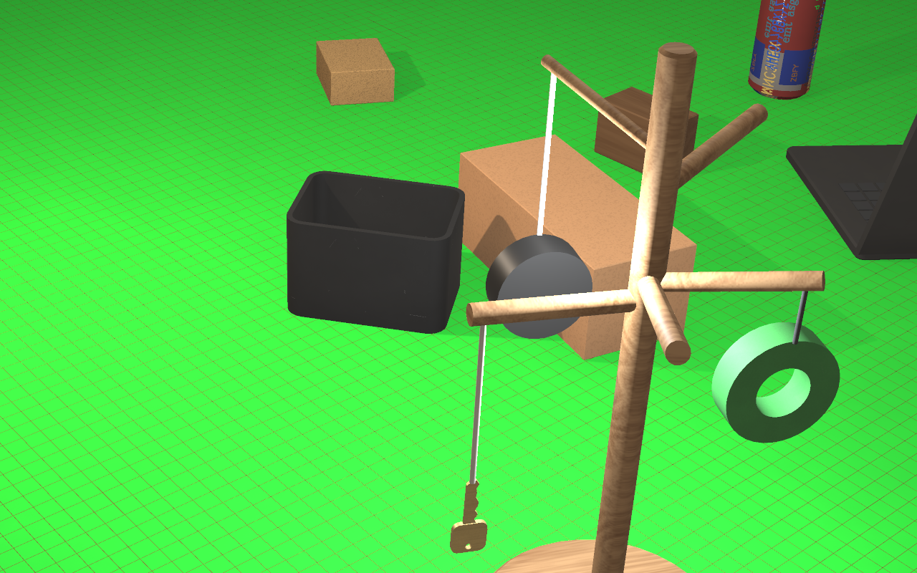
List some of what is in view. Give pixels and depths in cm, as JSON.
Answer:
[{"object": "cap", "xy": [537, 278], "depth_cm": 87.0}]

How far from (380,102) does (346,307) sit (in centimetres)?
43.6

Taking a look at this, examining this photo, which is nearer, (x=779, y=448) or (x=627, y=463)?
(x=627, y=463)

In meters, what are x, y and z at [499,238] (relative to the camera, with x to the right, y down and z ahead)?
(0.035, -0.042, 1.292)

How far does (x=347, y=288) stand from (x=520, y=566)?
33.1 centimetres

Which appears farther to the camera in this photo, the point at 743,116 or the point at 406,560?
the point at 406,560

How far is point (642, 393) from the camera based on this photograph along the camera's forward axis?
2.741 ft

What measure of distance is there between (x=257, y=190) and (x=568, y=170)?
31.2 cm

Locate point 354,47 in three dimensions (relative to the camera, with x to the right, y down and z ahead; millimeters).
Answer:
(-113, -261, 1637)

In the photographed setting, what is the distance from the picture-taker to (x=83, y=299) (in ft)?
4.095

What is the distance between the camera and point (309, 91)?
1.626 m

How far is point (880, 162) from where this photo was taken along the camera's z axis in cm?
151.9

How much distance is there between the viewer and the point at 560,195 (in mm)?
1264

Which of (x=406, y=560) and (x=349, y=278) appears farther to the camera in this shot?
(x=349, y=278)

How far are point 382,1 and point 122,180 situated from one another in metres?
0.554

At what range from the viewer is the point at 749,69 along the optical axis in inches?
68.49

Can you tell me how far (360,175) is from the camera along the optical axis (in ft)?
4.176

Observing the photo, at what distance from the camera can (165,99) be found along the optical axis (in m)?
1.590
